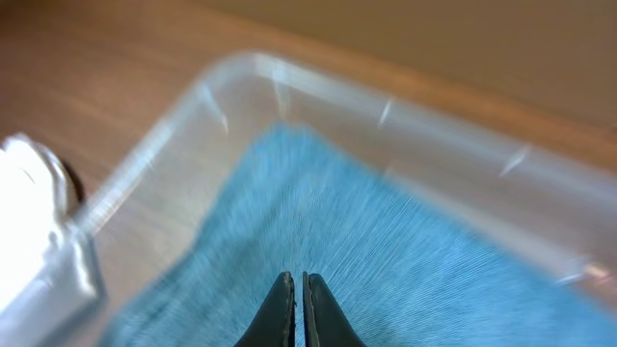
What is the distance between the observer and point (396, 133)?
281 millimetres

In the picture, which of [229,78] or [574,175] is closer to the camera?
[574,175]

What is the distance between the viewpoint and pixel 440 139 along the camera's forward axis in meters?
0.27

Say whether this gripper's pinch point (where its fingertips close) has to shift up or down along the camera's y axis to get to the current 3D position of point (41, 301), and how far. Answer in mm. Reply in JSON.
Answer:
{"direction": "down", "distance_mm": 54}

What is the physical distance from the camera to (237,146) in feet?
0.97

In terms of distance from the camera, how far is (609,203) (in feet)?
0.76

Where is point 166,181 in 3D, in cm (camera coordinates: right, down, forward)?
(-12.8, 0.8, 28.7)

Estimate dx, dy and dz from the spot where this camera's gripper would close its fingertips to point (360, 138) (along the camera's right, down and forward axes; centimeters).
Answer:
(4.9, -6.6, 18.9)

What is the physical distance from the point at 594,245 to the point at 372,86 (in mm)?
215

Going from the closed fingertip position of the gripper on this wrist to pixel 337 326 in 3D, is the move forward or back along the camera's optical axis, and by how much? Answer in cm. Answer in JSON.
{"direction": "back", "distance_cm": 3.3}

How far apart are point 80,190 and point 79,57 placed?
0.663ft

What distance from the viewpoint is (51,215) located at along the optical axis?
252 mm

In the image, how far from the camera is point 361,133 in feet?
0.94

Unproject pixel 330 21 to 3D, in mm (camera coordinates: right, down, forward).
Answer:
(25, -152, 314)

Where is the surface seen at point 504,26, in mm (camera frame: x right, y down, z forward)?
(148, -109, 231)

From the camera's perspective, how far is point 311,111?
30.4 centimetres

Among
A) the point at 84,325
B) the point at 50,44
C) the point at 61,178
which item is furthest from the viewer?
the point at 50,44

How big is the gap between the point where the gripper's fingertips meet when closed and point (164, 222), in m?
0.21

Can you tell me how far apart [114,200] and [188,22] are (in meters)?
0.25

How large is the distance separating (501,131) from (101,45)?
0.47m

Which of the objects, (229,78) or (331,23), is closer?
(331,23)

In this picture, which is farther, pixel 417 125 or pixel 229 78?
pixel 229 78

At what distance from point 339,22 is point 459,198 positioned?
0.658 ft

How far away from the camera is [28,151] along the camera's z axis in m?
0.27

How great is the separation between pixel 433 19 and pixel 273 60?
0.545 feet

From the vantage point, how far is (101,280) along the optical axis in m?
0.25

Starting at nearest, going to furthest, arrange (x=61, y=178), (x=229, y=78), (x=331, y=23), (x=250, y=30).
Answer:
(x=61, y=178)
(x=331, y=23)
(x=229, y=78)
(x=250, y=30)
